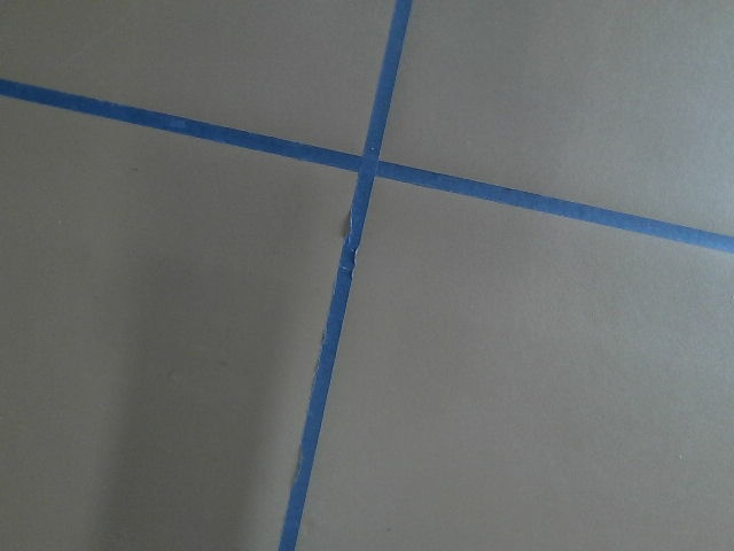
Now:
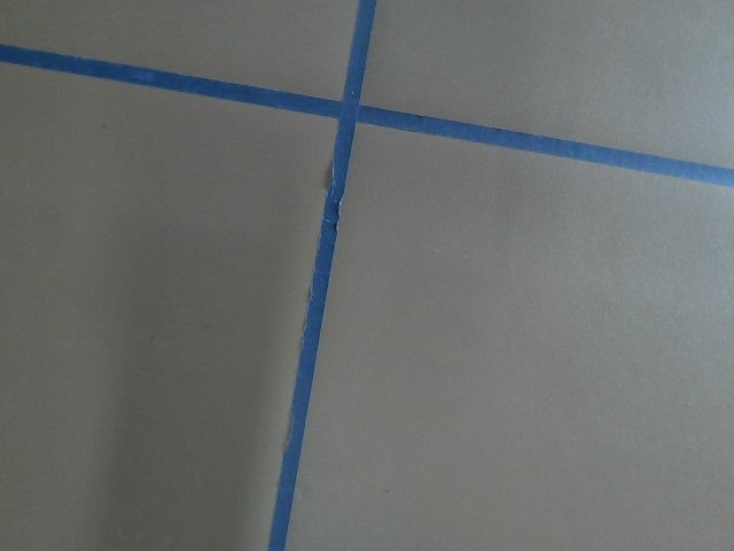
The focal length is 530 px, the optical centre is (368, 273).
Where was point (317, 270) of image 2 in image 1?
[331, 314]
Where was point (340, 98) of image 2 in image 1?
[360, 153]
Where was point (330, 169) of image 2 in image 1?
[349, 219]
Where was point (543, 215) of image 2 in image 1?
[547, 271]
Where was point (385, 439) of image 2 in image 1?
[389, 479]
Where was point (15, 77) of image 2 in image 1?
[53, 119]
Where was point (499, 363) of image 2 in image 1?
[501, 410]
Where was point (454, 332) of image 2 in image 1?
[459, 379]
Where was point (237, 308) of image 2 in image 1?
[254, 347]
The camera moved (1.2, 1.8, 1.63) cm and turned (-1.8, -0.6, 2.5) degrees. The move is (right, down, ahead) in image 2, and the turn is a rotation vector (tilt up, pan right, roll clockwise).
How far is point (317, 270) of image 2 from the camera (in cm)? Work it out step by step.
In image 1: (331, 314)
Lens distortion: small
Without the rotation = (331, 314) rotated by (1.8, 0.6, -2.5) degrees = (338, 299)
Shift in y = 299 - 270 = 29 px
Pixels from centre = 299 - 273 = 26 px
Depth = (focal length * move down - pixels from centre * move ahead) / shift = (530 * 1.8 - 26 * 1.63) / 29 = (954 - 42.38) / 29 = 911.62 / 29 = 31.4 cm
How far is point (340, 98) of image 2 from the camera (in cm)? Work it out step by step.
In image 1: (360, 153)
Lens distortion: small
Without the rotation = (360, 153) rotated by (1.8, 0.6, -2.5) degrees = (360, 136)
Shift in y = 136 - 98 = 38 px
Pixels from centre = 136 - 273 = -137 px
Depth = (focal length * move down - pixels from centre * move ahead) / shift = (530 * 1.8 - (-137) * 1.63) / 38 = (954 - (-223.31)) / 38 = 1177.31 / 38 = 31.0 cm
